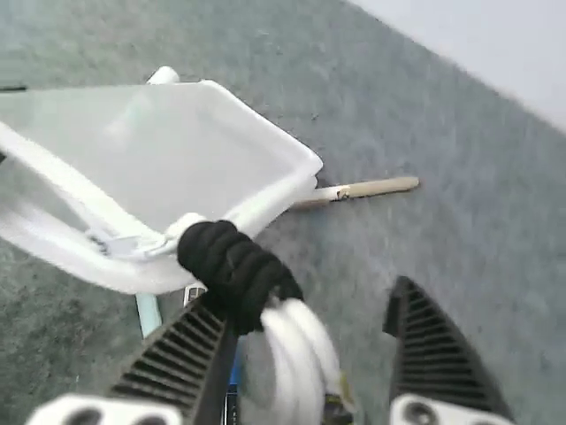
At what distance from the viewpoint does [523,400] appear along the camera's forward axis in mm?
257

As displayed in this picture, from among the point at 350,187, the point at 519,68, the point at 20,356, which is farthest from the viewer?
the point at 519,68

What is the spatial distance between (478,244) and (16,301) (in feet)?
1.059

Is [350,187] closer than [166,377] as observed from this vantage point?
No

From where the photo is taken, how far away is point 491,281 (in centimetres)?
30.1

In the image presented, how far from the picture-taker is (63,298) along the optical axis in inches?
9.64

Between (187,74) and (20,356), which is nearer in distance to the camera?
(20,356)

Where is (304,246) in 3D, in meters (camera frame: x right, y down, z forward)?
(0.010, 0.024, 0.285)

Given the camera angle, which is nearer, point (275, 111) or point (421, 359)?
point (421, 359)

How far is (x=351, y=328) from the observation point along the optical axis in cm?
26.3

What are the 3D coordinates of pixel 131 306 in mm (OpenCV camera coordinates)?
(-99, 58, 249)

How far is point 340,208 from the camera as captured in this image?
30.8 centimetres

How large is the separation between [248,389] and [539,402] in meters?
0.188

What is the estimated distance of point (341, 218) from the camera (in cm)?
30.4

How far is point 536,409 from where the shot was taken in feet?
0.839

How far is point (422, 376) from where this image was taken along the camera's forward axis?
8.6 centimetres

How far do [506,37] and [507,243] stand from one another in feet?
0.861

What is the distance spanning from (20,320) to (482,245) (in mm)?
323

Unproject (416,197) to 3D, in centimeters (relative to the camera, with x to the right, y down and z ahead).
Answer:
(10.3, -1.3, 32.8)

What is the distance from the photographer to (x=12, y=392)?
0.717 ft

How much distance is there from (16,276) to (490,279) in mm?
325

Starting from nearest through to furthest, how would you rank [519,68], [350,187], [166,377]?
[166,377], [350,187], [519,68]
